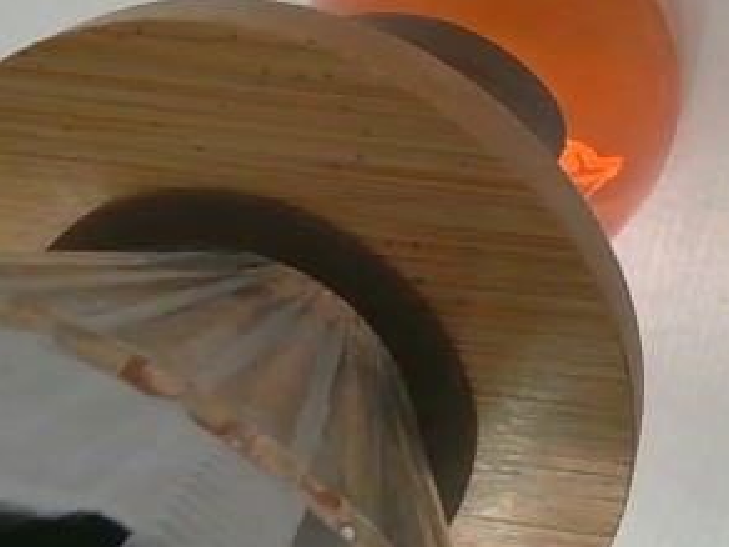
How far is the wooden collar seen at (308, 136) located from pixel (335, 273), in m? 0.017 metres
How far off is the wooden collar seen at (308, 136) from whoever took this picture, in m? 0.122 metres
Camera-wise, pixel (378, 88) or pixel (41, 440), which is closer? Pixel (41, 440)
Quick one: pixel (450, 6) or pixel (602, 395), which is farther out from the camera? Pixel (450, 6)
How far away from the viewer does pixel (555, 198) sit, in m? 0.118 metres
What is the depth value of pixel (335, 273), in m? 0.128 metres
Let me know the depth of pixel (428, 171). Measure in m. 0.119 metres
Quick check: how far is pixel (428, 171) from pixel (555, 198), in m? 0.014 metres
